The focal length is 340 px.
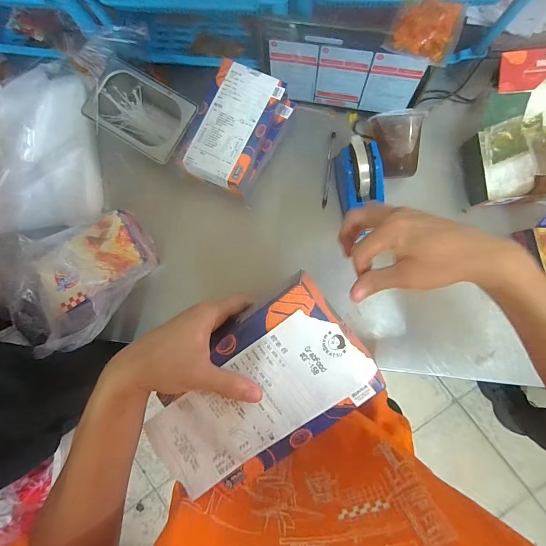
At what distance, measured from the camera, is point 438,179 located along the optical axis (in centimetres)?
59.7

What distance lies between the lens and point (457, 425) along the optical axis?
1369 millimetres

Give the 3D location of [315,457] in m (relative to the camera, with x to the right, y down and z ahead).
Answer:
(0.045, 0.201, 0.401)

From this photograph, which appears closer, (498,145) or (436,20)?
(436,20)

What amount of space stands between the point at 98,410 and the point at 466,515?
0.323m

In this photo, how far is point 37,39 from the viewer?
23.94 inches

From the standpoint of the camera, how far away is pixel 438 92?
1.888 ft

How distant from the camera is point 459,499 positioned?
33.5 cm

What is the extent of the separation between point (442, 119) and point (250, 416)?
0.581m

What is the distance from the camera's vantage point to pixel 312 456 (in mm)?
403

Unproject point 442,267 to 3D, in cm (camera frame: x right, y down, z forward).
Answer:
(14.2, -0.7, 29.6)

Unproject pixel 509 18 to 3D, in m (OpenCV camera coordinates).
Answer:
(0.322, -0.350, 0.448)

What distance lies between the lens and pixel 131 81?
21.61 inches

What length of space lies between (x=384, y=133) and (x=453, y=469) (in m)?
1.330

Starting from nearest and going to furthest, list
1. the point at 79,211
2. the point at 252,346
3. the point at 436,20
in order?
the point at 252,346 → the point at 436,20 → the point at 79,211

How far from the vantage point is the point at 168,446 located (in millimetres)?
319

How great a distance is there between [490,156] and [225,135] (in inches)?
15.84

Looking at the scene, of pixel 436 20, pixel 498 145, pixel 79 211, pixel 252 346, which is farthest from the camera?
pixel 79 211

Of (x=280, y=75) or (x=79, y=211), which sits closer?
(x=280, y=75)

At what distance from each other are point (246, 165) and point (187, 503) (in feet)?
1.331

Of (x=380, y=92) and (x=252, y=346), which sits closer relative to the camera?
(x=252, y=346)

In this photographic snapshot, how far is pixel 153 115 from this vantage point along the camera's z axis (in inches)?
23.59

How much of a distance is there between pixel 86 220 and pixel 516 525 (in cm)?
161.3
